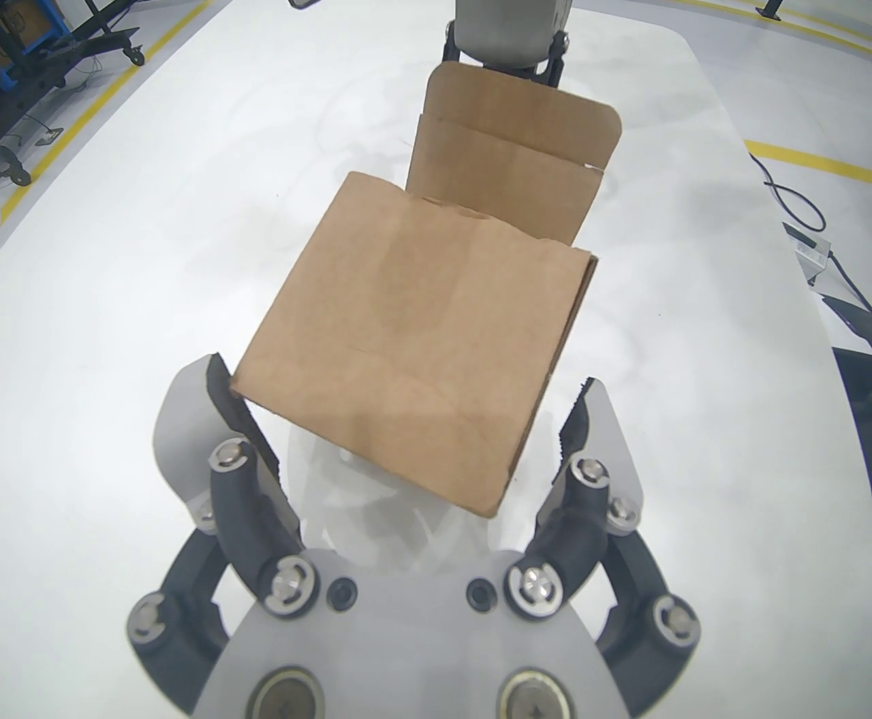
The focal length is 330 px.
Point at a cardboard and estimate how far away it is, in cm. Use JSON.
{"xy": [413, 336], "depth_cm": 10.1}
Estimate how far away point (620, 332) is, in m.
0.19
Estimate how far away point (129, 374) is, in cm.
17.7
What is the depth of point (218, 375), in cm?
9.7
